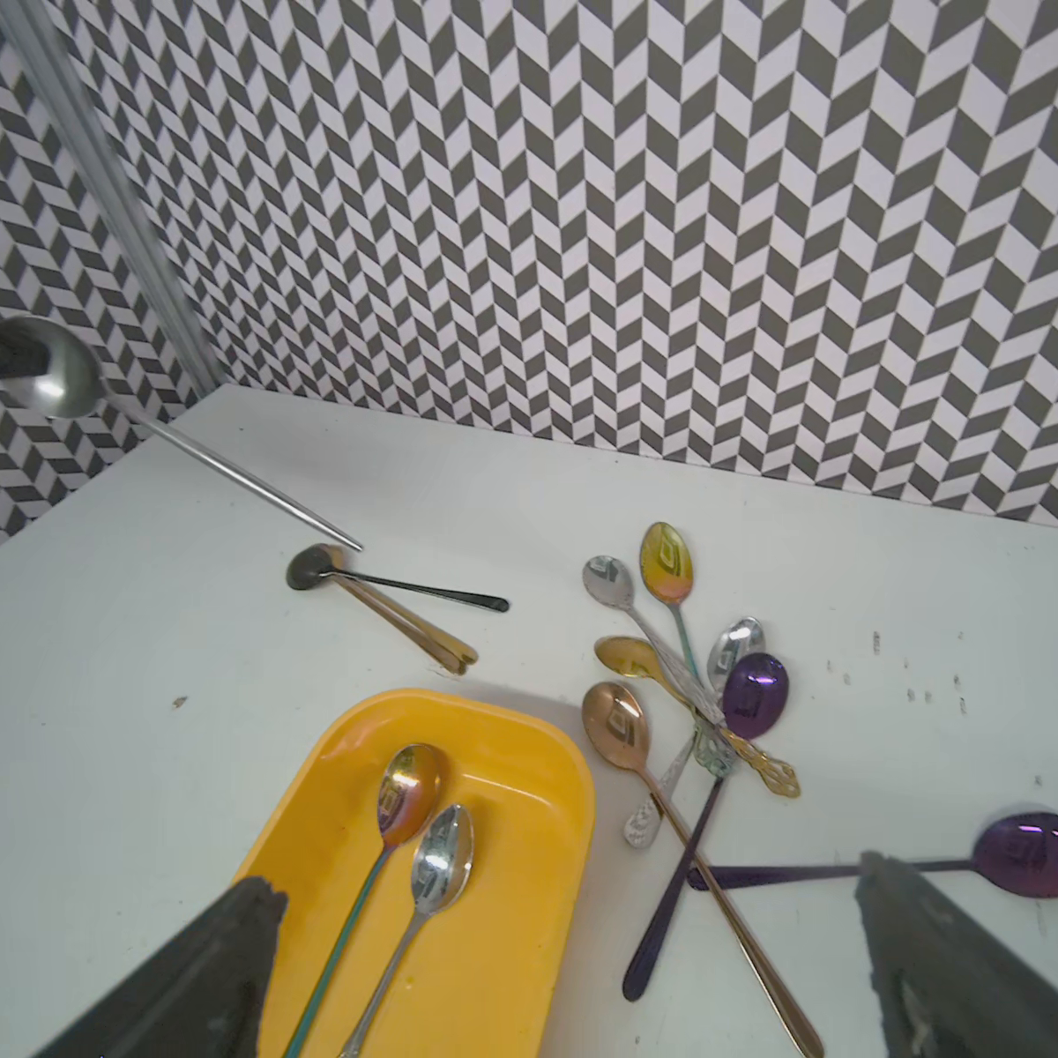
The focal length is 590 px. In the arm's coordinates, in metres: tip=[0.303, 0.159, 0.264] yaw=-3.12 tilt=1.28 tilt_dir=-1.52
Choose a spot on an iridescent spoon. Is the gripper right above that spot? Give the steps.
Iridescent spoon: at (410, 787)
Where the gripper would land: below the image
Error right in the image ≈ -0.090 m
Error up in the image ≈ 0.131 m
Image right, in the arm's axes = (cos(yaw), sin(yaw)) = (cos(-3.12), sin(-3.12)) = (-1.000, -0.022)
Image up, in the arm's axes = (-sin(yaw), cos(yaw)) = (0.022, -1.000)
Move = error right × image right + error up × image up = -0.090 × (-1.000, -0.022) + 0.131 × (0.022, -1.000) = (0.093, -0.129) m
New position = tip + move = (0.303, 0.159) + (0.093, -0.129) = (0.396, 0.030) m
Distance to move = √(0.093² + (-0.129)²) = 0.159 m
Lined up (within 0.02 m)? 0.159 ≥ 0.02, so no
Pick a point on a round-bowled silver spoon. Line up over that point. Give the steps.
Round-bowled silver spoon: at (445, 846)
Where the gripper would land: below the image
Error right in the image ≈ -0.066 m
Error up in the image ≈ 0.098 m
Image right, in the arm's axes = (cos(yaw), sin(yaw)) = (cos(-3.12), sin(-3.12)) = (-1.000, -0.022)
Image up, in the arm's axes = (-sin(yaw), cos(yaw)) = (0.022, -1.000)
Move = error right × image right + error up × image up = -0.066 × (-1.000, -0.022) + 0.098 × (0.022, -1.000) = (0.068, -0.097) m
New position = tip + move = (0.303, 0.159) + (0.068, -0.097) = (0.371, 0.062) m
Distance to move = √(0.068² + (-0.097)²) = 0.118 m
Lined up already (within 0.02 m)? 0.118 ≥ 0.02, so no
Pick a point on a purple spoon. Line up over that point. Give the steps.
Purple spoon: at (1032, 853)
Where the gripper would land: below the image
Error right in the image ≈ 0.248 m
Error up in the image ≈ 0.096 m
Image right, in the arm's axes = (cos(yaw), sin(yaw)) = (cos(-3.12), sin(-3.12)) = (-1.000, -0.022)
Image up, in the arm's axes = (-sin(yaw), cos(yaw)) = (0.022, -1.000)
Move = error right × image right + error up × image up = 0.248 × (-1.000, -0.022) + 0.096 × (0.022, -1.000) = (-0.246, -0.101) m
New position = tip + move = (0.303, 0.159) + (-0.246, -0.101) = (0.057, 0.058) m
Distance to move = √((-0.246)² + (-0.101)²) = 0.266 m
Lined up already (within 0.02 m)? 0.266 ≥ 0.02, so no
